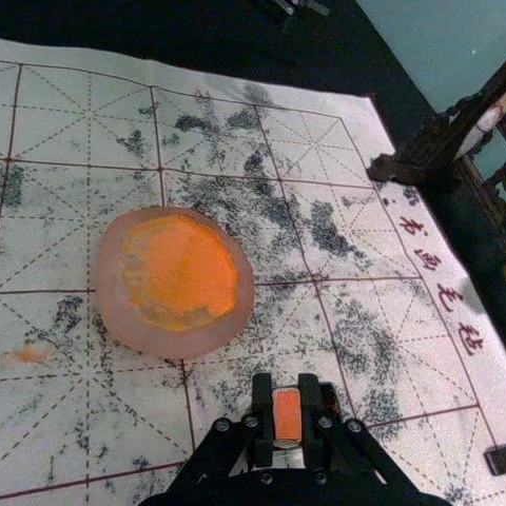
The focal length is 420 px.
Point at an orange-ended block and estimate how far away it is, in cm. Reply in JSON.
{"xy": [288, 417], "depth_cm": 14.9}
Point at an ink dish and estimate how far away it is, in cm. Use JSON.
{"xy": [113, 280], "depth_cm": 23.6}
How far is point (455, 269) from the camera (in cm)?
35.7
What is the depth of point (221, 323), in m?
0.24
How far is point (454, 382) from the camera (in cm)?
28.6
